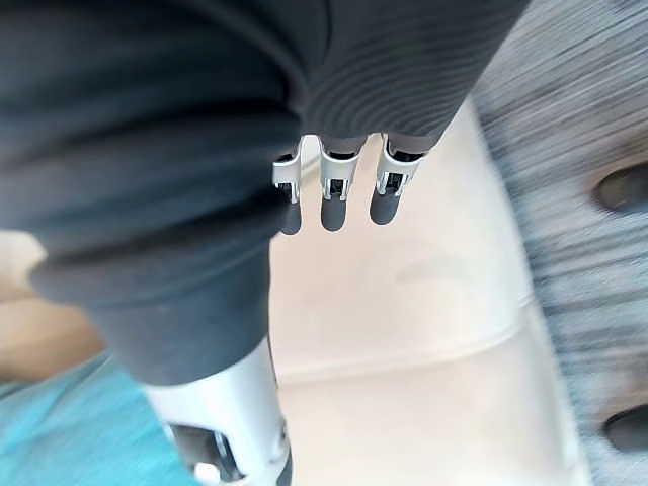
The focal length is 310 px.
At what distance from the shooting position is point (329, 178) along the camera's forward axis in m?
0.152

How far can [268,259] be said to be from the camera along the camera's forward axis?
6.9cm

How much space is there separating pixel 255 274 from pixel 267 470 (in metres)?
0.050

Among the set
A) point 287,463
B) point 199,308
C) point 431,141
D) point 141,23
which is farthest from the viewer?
point 431,141

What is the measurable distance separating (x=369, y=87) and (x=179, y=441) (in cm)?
9.0

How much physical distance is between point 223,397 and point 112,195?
0.046 m

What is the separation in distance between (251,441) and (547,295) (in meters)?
0.578

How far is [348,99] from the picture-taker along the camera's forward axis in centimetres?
6.9

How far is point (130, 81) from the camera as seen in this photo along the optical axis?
1.51 inches

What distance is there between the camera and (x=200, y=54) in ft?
0.134

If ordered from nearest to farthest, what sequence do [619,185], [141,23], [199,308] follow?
[141,23], [199,308], [619,185]

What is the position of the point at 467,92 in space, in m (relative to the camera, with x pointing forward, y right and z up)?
(0.081, 0.040, 0.043)

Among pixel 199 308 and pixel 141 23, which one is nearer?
pixel 141 23

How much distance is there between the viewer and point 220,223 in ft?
0.168

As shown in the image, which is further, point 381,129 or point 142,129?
point 381,129

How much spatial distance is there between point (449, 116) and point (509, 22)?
0.094 ft

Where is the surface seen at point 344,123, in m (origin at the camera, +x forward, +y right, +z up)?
(0.077, 0.007, 0.033)

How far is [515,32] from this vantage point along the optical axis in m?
0.488

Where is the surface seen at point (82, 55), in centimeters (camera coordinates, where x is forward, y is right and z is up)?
(3.5, -2.7, 2.3)

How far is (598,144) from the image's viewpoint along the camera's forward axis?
0.445 m

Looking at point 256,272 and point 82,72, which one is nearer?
point 82,72

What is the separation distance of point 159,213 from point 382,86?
54 mm

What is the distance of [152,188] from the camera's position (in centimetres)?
4.4
